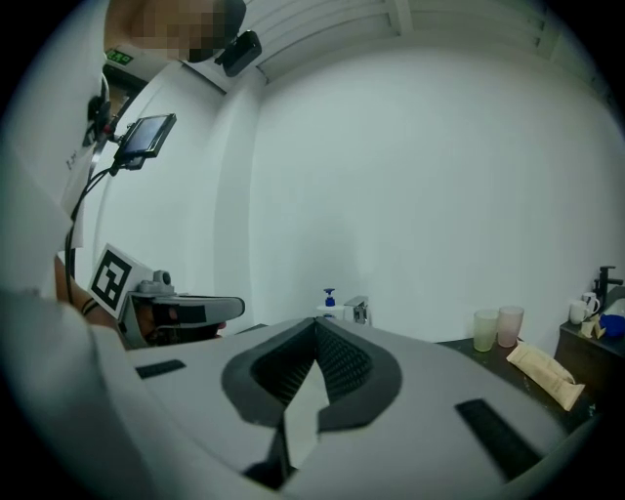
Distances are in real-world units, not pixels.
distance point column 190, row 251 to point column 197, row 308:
31.3 inches.
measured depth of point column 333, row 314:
17.1 inches.
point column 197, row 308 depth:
4.9 inches.
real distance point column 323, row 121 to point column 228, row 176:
22.4 inches.
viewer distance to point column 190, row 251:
27.0 inches.
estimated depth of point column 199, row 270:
24.6 inches.
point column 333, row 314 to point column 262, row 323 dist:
17.6 inches.
